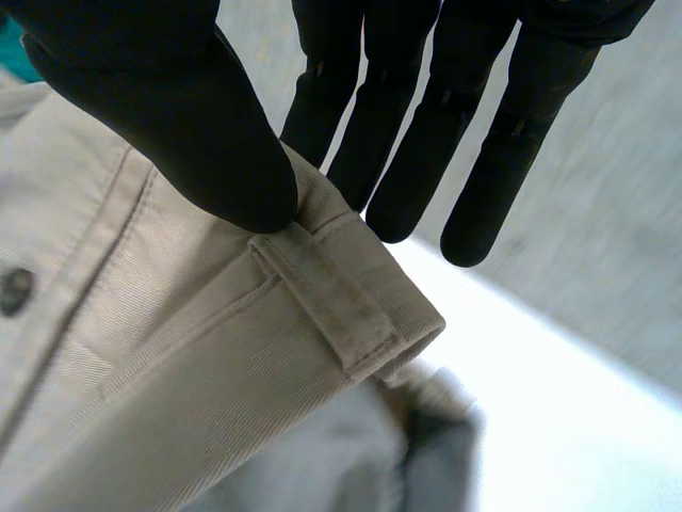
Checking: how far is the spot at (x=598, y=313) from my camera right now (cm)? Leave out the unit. 54.4
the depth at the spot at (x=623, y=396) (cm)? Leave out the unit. 47.2
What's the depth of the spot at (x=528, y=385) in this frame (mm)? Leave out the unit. 408
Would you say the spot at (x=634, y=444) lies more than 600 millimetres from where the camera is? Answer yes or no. no
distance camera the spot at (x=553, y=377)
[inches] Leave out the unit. 17.5
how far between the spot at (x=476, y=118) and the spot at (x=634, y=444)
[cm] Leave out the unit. 41.7
